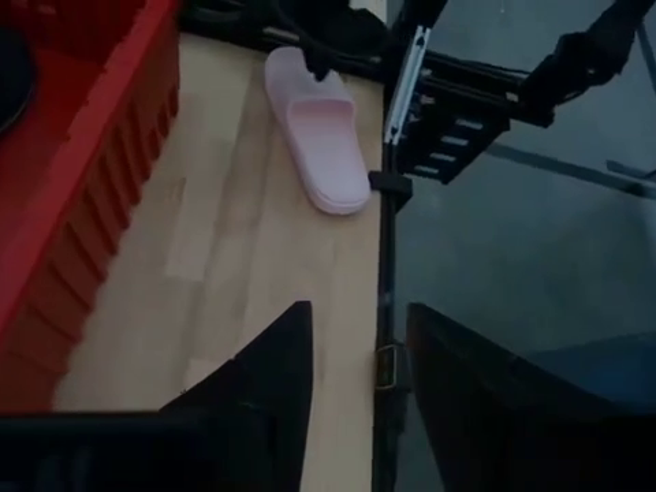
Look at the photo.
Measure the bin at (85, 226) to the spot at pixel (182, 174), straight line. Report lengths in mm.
Roughly 188 mm in a straight line.

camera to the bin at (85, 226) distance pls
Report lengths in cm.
35.3 cm or so.

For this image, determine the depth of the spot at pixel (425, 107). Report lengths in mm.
Depth: 697 mm.

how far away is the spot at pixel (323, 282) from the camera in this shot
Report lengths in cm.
52.0 cm or so.

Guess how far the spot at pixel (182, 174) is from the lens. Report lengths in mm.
Somewhere near 526 mm.

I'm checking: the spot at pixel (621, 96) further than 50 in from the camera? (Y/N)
Y.

